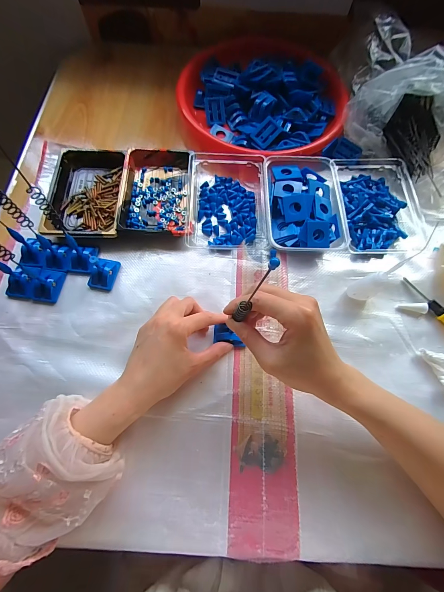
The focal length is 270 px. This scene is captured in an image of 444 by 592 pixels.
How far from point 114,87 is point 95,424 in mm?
601

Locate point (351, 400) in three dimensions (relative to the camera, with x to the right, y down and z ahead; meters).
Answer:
(0.122, 0.098, 0.255)

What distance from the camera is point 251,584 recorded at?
13.60 inches

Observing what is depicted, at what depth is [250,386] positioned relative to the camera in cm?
33.5

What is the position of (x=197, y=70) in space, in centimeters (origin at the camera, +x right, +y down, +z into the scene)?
(-4.6, -41.8, 50.3)

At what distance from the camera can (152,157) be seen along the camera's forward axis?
45.6cm

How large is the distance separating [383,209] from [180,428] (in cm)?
43.2

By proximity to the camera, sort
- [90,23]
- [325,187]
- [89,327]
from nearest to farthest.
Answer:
[89,327]
[325,187]
[90,23]

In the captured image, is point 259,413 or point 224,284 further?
point 224,284

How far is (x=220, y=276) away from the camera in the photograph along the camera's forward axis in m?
0.39

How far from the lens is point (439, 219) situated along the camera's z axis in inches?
17.20

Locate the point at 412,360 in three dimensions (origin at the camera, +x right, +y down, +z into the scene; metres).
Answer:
(0.250, 0.084, 0.356)

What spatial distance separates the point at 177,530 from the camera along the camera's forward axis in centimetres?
28.3

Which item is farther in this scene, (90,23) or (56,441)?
(90,23)

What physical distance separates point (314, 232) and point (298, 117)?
229mm

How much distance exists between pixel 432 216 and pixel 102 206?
527 millimetres

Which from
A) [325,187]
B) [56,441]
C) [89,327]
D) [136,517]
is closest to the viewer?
[56,441]

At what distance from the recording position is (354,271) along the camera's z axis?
0.40 m

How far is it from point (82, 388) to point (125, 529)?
0.15 m

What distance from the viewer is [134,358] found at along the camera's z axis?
0.30m

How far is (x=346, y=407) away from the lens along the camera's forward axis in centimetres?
25.6

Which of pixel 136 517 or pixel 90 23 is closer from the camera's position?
pixel 136 517

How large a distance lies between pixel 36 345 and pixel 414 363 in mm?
489
